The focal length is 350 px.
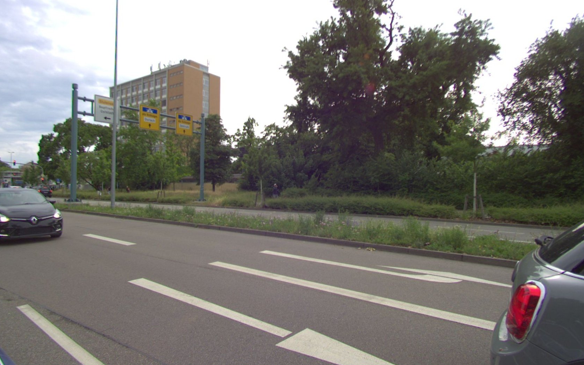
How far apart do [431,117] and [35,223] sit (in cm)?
2669

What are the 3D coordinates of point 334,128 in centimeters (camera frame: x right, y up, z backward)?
(331, 418, -2792)

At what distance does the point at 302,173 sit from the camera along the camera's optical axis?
39.9 m

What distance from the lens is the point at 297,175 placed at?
121 ft

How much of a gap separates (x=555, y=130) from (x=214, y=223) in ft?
66.0

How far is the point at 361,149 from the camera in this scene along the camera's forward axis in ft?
129

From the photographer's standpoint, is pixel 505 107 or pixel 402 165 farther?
pixel 402 165

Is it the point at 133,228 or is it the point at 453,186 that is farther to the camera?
the point at 453,186

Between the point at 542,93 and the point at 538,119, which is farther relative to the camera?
the point at 542,93

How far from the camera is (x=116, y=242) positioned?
895 cm

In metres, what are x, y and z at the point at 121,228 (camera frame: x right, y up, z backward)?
(-5.99, -1.58, -11.93)

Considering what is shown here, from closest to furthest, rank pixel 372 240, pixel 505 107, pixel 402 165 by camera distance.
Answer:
pixel 372 240 < pixel 505 107 < pixel 402 165

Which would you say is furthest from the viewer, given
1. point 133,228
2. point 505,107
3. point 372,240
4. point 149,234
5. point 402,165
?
point 402,165

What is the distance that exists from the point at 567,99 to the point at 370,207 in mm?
12664

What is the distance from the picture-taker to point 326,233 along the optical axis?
9154 millimetres

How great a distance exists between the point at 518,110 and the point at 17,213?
82.9 ft

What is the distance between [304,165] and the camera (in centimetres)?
4149

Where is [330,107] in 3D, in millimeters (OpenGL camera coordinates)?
(3012, 5681, -27382)

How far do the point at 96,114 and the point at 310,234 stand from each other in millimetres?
19829

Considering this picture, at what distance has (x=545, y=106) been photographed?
70.5 feet

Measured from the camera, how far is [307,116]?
107ft

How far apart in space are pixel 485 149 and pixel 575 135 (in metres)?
8.86

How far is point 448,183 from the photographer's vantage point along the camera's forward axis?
2388 centimetres
